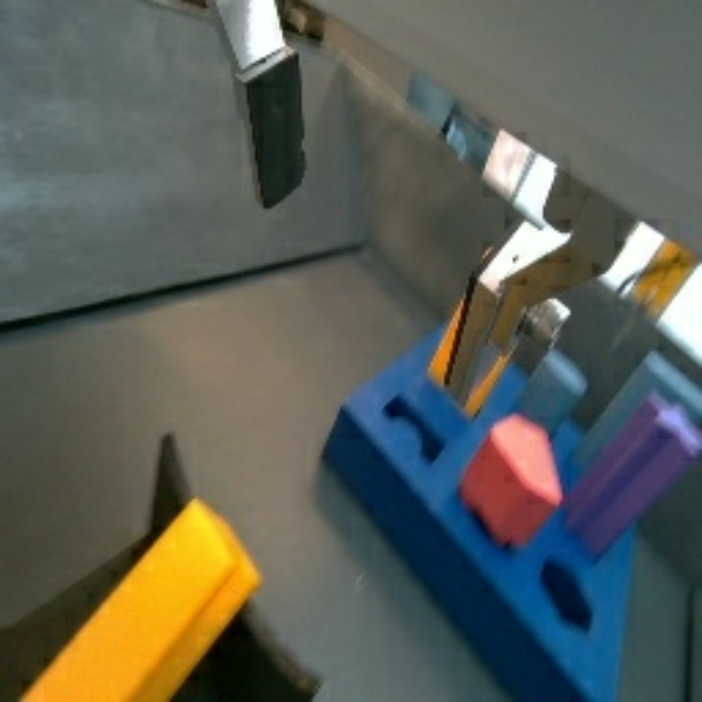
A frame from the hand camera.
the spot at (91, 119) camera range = 360 millimeters
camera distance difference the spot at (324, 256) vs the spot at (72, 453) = 290 millimeters
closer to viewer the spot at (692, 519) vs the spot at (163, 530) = The spot at (163, 530)
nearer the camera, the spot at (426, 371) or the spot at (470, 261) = The spot at (426, 371)
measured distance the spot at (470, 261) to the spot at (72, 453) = 461 millimeters
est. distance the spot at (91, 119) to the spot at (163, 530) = 277 millimeters
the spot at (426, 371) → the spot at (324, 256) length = 220 millimeters
